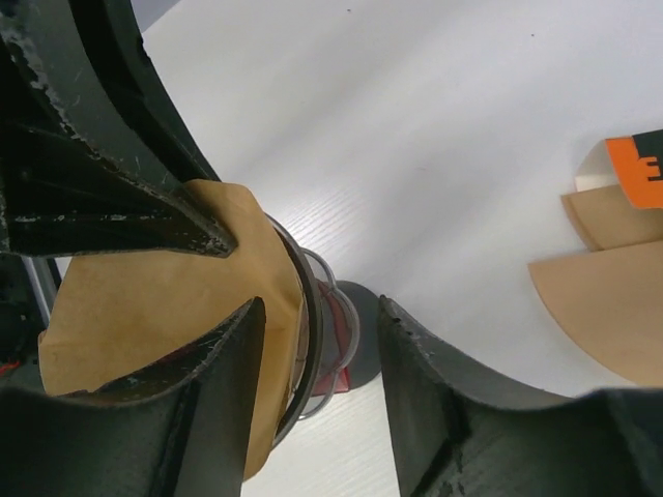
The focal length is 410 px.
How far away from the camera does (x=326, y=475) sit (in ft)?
1.067

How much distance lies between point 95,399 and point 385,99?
0.369 metres

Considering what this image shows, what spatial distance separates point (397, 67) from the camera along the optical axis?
0.383 metres

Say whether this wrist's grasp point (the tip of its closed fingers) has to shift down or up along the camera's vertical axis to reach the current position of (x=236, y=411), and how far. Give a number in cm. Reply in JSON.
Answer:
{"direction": "down", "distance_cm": 1.9}

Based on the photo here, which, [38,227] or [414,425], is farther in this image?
[38,227]

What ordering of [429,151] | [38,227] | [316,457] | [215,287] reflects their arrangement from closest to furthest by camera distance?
1. [38,227]
2. [215,287]
3. [316,457]
4. [429,151]

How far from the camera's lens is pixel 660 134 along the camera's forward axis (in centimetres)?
25.3

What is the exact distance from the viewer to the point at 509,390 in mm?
70

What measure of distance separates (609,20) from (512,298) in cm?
24.7

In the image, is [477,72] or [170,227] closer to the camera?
[170,227]

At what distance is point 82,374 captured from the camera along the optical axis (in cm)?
15.3

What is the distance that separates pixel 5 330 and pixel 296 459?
1.114ft

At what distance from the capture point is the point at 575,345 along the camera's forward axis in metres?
0.293

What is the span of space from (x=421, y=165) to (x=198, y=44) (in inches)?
12.04

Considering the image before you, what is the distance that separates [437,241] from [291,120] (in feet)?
0.623

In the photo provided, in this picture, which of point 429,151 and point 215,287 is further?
point 429,151

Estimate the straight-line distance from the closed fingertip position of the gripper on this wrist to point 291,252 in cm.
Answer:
2.4

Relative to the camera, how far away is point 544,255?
0.311 m

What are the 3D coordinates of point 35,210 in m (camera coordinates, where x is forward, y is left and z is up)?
(0.128, 0.094, 0.013)

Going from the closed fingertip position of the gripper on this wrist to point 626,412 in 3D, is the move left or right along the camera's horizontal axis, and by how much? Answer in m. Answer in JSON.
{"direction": "right", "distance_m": 0.028}

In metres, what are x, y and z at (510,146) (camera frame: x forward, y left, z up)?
(0.336, -0.149, 0.088)

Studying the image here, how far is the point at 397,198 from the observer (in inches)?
14.03

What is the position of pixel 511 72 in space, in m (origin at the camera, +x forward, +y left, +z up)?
(0.349, -0.156, 0.155)

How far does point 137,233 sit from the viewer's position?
0.151 meters

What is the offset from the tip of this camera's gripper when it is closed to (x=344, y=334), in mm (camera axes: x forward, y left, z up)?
(61, -10, -23)

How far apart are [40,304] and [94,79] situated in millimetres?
454

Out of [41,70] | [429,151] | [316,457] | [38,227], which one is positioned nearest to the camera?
[41,70]
